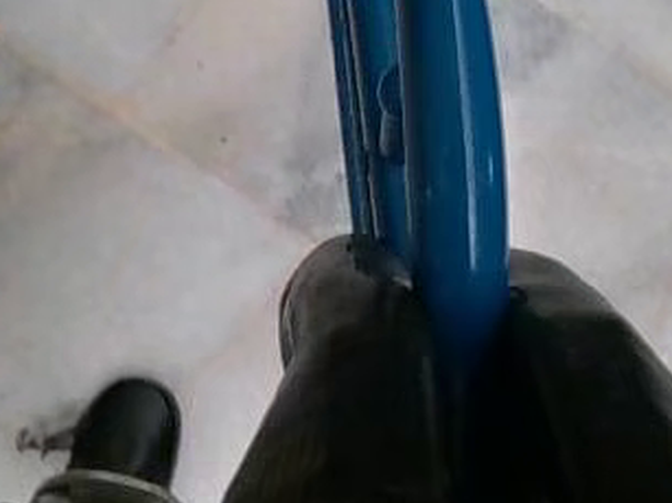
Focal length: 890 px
Can you tell me whether the point at (478, 99) or the point at (20, 237) is closer to the camera?
The point at (478, 99) is closest.

Now determine: the point at (204, 195) or the point at (327, 261), which is farther from the camera?
The point at (204, 195), by depth.

Estimate the distance that separates the point at (204, 195) and the point at (478, 99). Report lengths in cm.
56.8 centimeters or so.

How far into the scene is the point at (543, 90), counting from the camera? Report lengths in cm.
67.4 centimeters or so.

What's the camera depth reading for the point at (187, 410)? Report lengths in cm.
Its depth is about 63.0 centimeters.

How much distance separates the camera from the point at (215, 110)? Report lengths in cm.
63.7 centimeters.

